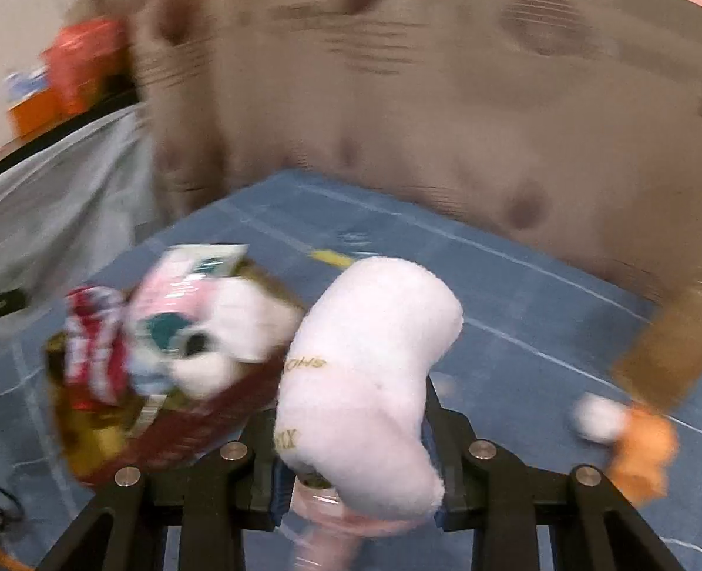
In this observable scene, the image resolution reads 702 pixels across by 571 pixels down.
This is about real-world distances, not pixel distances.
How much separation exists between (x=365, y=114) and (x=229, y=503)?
0.51 metres

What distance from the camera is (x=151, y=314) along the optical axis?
10.76 inches

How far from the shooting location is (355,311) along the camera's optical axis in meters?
0.10

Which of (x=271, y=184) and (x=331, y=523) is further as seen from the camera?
(x=271, y=184)

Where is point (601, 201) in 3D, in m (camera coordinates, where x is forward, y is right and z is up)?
(0.340, 0.292, 0.099)

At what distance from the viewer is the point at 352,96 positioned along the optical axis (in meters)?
0.47

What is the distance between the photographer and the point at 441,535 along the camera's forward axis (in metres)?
0.19

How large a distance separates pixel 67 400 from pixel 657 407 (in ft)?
1.83

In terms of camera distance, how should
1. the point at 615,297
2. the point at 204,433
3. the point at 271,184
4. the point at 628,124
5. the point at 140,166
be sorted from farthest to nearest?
the point at 140,166 > the point at 271,184 > the point at 615,297 > the point at 628,124 > the point at 204,433

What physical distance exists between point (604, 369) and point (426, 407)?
29.4 centimetres

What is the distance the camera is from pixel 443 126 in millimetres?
418

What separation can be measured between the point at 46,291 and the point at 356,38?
0.85 meters

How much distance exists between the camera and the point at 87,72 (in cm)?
55.4

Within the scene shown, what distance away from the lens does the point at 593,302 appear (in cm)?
34.7

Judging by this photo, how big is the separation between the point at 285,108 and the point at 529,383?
56.2 centimetres

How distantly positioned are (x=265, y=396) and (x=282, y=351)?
4.0cm

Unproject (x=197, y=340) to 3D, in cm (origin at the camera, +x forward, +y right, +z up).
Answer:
(27.2, -12.4, -4.4)

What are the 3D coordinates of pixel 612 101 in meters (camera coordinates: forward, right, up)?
(0.267, 0.272, 0.193)

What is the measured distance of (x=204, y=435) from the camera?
0.24m

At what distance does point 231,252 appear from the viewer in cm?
32.0

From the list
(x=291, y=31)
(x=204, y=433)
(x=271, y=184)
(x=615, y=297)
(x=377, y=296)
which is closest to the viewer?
(x=377, y=296)

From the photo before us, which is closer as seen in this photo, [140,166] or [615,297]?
[615,297]
